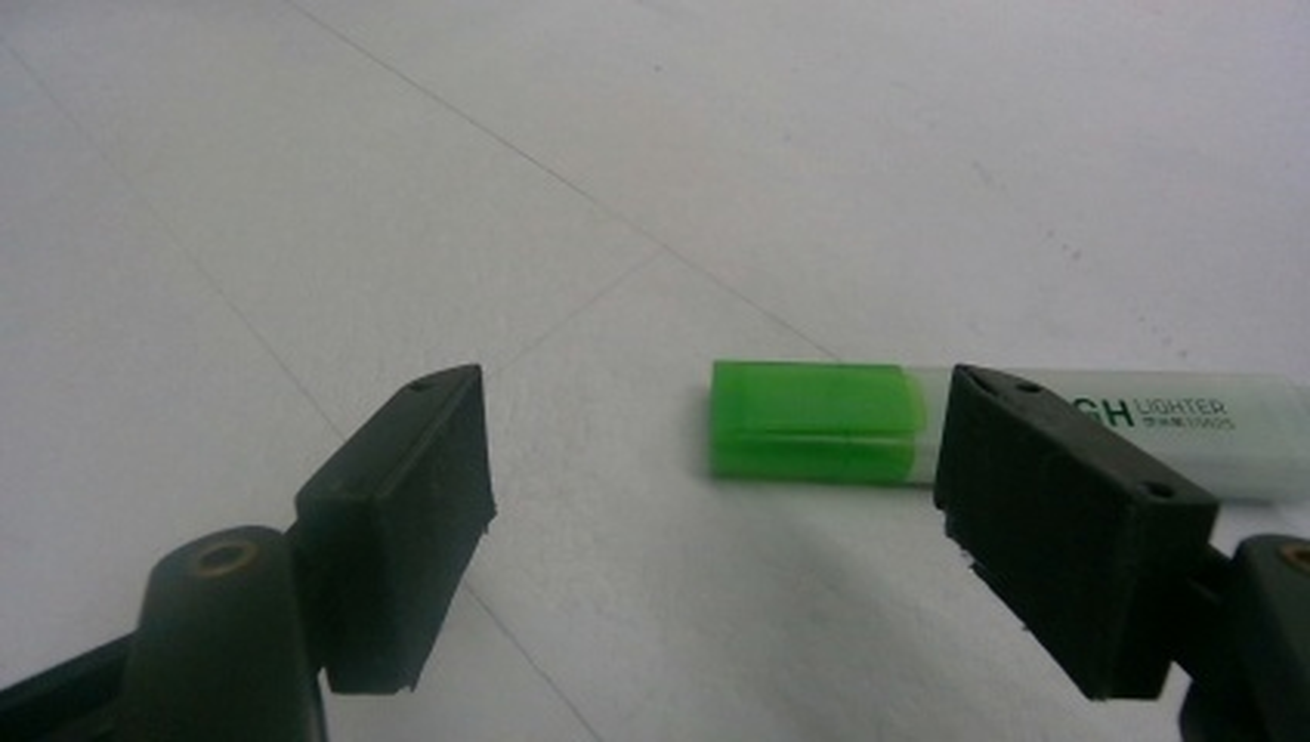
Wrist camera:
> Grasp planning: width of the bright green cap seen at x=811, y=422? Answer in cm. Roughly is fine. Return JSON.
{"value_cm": 2}
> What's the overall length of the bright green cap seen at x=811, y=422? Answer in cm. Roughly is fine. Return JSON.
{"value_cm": 4}
